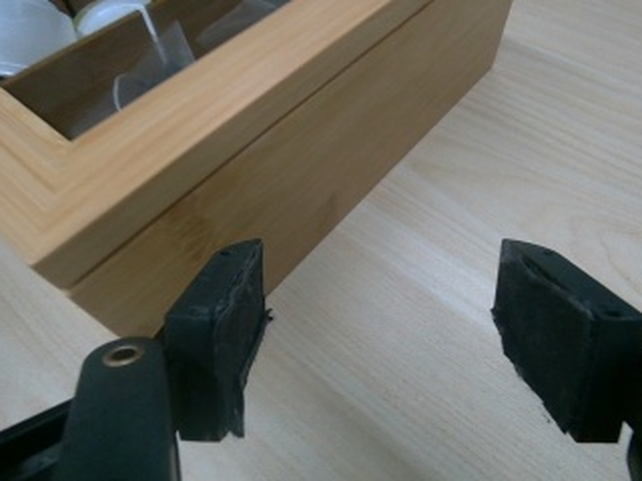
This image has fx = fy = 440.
What's the length of the vector from the spot at pixel x=372, y=189 to the spot at pixel x=237, y=259 (cm)? Just the number.
12.3
From the camera, how far is the spot at pixel x=506, y=433 (cm)? Just the number.
14.2
The spot at pixel x=129, y=145 vs the spot at pixel x=382, y=275: is the first one nearer the camera?
yes
Camera-to-spot at pixel x=326, y=225 range (cm)? Just the number.
18.3
what is distance of the spot at pixel x=602, y=179 to the camera
(Unit: cm) Just the number.
19.7
depth from camera for the spot at pixel x=372, y=189
(Unit: cm) Just the number.
20.1
How much is the distance from the spot at pixel x=602, y=179 to the spot at pixel x=506, y=433 (cm)? Just the number.
12.9
distance from the spot at pixel x=382, y=275 to the spot at pixel x=326, y=225 (cm)? Just the number.
3.1
